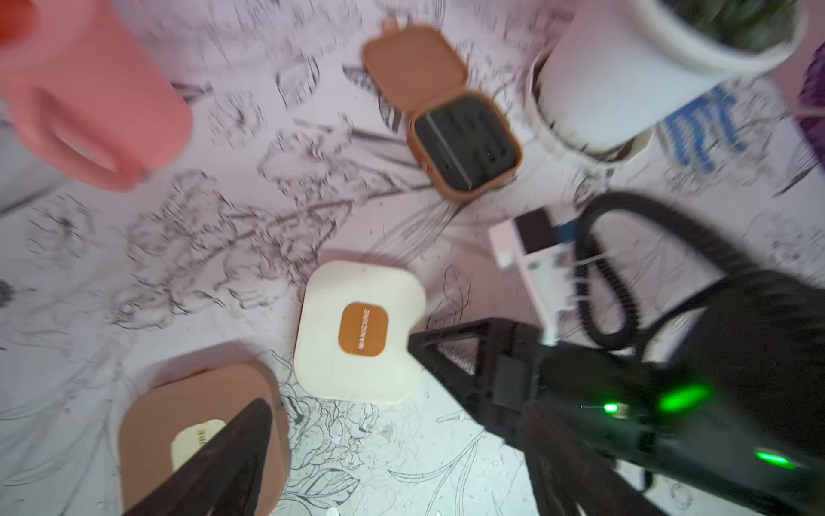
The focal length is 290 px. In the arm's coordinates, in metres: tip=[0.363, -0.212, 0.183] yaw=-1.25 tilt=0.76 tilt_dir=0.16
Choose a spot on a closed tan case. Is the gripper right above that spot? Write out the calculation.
Closed tan case: at (147, 429)
Where the gripper would land: (369, 369)
Error right in the picture: about -0.160 m
Error up in the picture: about -0.034 m
Picture right, in the arm's axes = (cos(yaw), sin(yaw)) = (cos(-1.25), sin(-1.25)) = (0.315, -0.949)
Picture up, in the arm's axes = (-sin(yaw), cos(yaw)) = (0.949, 0.315)
Move = error right * picture right + error up * picture up = -0.160 * (0.315, -0.949) + (-0.034) * (0.949, 0.315) = (-0.083, 0.141) m
Goal = tip + move = (0.363, -0.212) + (-0.083, 0.141) = (0.280, -0.071) m
Distance to move = sqrt((-0.083)^2 + 0.141^2) = 0.164 m
Lined up (within 0.02 m)? 0.164 >= 0.02, so no
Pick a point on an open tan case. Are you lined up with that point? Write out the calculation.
Open tan case: at (464, 143)
Where the gripper would land: (369, 369)
Error right in the picture: about 0.097 m
Error up in the picture: about 0.219 m
Picture right, in the arm's axes = (cos(yaw), sin(yaw)) = (cos(-1.25), sin(-1.25)) = (0.315, -0.949)
Picture up, in the arm's axes = (-sin(yaw), cos(yaw)) = (0.949, 0.315)
Move = error right * picture right + error up * picture up = 0.097 * (0.315, -0.949) + 0.219 * (0.949, 0.315) = (0.238, -0.023) m
Goal = tip + move = (0.363, -0.212) + (0.238, -0.023) = (0.601, -0.235) m
Distance to move = sqrt(0.238^2 + (-0.023)^2) = 0.239 m
Lined up (within 0.02 m)? 0.239 >= 0.02, so no
